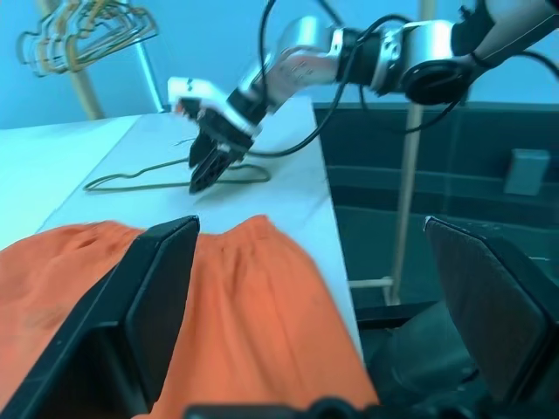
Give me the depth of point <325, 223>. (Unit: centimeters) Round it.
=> The camera is 37 centimeters from point <325, 223>.
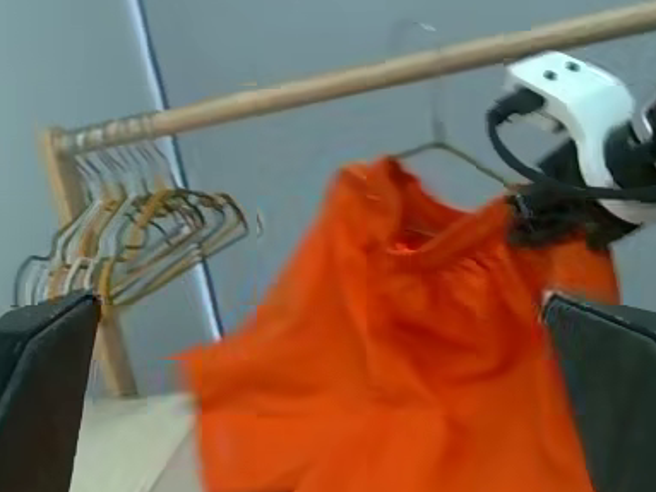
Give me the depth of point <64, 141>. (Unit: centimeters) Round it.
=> The camera is 71 centimeters from point <64, 141>.
